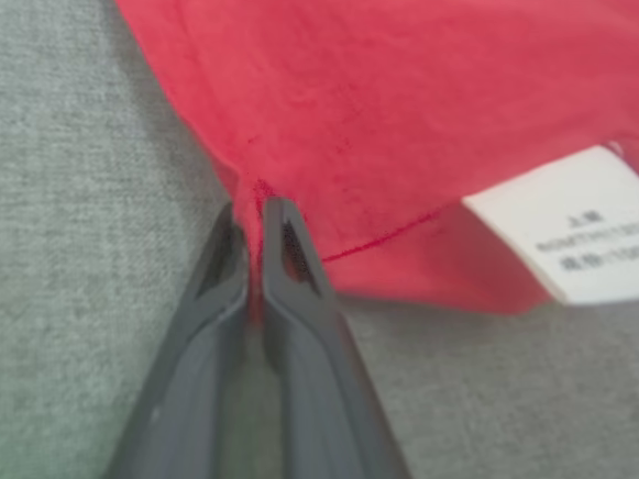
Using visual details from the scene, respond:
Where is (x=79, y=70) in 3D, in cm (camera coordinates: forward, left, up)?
(9.5, 4.6, 3.2)

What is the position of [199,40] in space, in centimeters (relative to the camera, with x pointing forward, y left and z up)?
(11.3, 2.6, 4.4)

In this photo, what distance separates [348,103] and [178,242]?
4.9cm

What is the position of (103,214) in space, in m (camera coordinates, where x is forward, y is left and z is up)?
(0.086, 0.036, 0.004)

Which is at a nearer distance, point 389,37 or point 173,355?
point 173,355

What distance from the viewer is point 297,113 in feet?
0.366

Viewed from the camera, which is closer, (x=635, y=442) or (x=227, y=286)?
(x=227, y=286)

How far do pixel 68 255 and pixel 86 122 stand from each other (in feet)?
0.086

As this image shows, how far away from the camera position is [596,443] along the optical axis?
0.112 m

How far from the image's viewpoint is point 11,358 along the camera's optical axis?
73mm

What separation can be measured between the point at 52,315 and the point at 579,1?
5.79 inches

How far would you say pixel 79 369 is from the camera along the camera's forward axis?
0.076m

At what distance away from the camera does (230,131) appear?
0.104 meters

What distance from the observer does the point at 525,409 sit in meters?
0.108

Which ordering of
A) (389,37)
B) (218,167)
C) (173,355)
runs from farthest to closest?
(389,37), (218,167), (173,355)

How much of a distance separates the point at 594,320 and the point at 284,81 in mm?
85

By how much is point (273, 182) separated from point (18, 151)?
4.6 centimetres

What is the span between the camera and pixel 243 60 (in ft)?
0.374

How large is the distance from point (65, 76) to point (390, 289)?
73 millimetres

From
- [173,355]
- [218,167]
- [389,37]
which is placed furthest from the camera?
[389,37]

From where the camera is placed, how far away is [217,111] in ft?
0.347

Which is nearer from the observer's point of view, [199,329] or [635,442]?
[199,329]

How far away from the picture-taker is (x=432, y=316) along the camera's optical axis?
10.6cm
